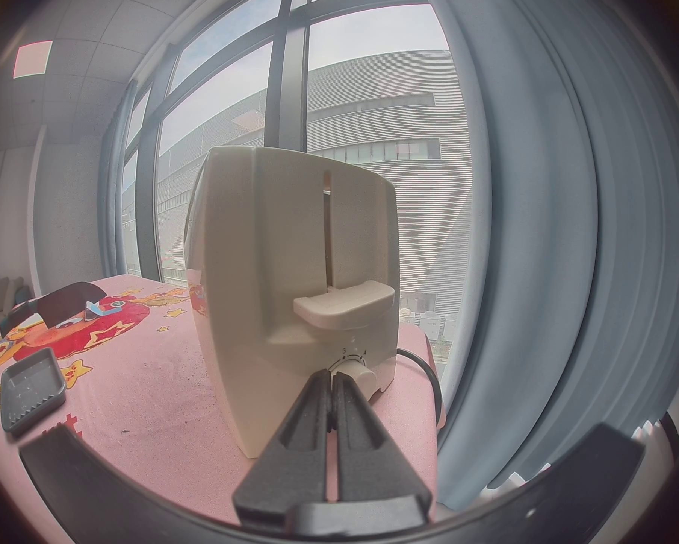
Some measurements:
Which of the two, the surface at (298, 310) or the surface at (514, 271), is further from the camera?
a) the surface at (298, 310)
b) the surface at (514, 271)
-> b
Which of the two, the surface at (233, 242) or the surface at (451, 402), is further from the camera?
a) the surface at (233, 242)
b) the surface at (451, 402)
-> b
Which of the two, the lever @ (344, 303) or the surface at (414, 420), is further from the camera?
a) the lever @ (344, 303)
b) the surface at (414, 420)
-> b
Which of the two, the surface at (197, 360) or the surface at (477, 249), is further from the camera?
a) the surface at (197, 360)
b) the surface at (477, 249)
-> b
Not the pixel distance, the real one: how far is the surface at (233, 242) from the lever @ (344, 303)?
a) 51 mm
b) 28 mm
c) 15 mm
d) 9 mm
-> a
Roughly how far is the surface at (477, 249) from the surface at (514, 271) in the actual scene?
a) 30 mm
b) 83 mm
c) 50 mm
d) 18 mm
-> b
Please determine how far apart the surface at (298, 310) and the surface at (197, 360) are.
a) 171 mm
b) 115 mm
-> a
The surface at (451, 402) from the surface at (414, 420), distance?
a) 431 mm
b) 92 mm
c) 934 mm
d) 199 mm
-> a
